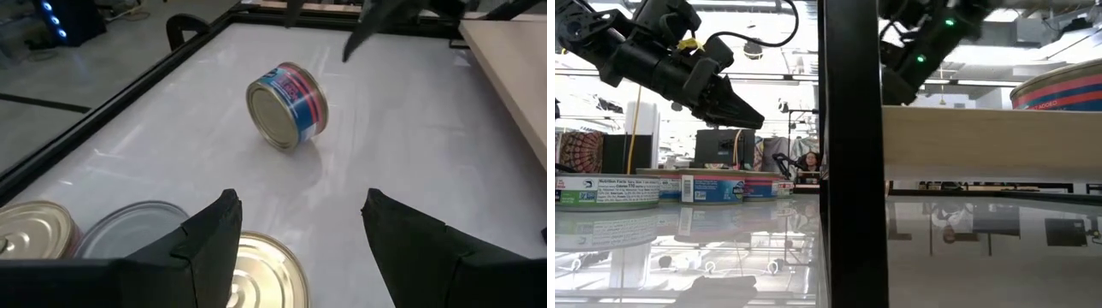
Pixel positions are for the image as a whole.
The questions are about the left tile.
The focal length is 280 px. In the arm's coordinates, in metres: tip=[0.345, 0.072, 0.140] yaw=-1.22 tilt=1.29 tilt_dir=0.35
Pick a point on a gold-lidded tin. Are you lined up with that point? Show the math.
Gold-lidded tin: pixel (267, 273)
Spot straight below the gripper: (298, 303)
Error right in the image ≈ -0.019 m
Error up in the image ≈ 0.018 m
Image right, in the arm's axes = (cos(yaw), sin(yaw)) = (cos(-1.22), sin(-1.22)) = (0.344, -0.939)
Image up, in the arm's axes = (-sin(yaw), cos(yaw)) = (0.939, 0.344)
Move = error right * image right + error up * image up = -0.019 * (0.344, -0.939) + 0.018 * (0.939, 0.344) = (0.010, 0.024) m
Goal = tip + move = (0.345, 0.072) + (0.010, 0.024) = (0.355, 0.096) m
Length of the move = sqrt(0.010^2 + 0.024^2) = 0.026 m
Lined up (within 0.02 m)? 0.026 >= 0.02, so no
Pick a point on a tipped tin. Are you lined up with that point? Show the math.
Tipped tin: pixel (287, 104)
Spot straight below the gripper: (298, 303)
Error right in the image ≈ -0.001 m
Error up in the image ≈ 0.153 m
Image right, in the arm's axes = (cos(yaw), sin(yaw)) = (cos(-1.22), sin(-1.22)) = (0.344, -0.939)
Image up, in the arm's axes = (-sin(yaw), cos(yaw)) = (0.939, 0.344)
Move = error right * image right + error up * image up = -0.001 * (0.344, -0.939) + 0.153 * (0.939, 0.344) = (0.143, 0.054) m
Goal = tip + move = (0.345, 0.072) + (0.143, 0.054) = (0.488, 0.126) m
Length of the move = sqrt(0.143^2 + 0.054^2) = 0.153 m
Lined up (within 0.02 m)? 0.153 >= 0.02, so no
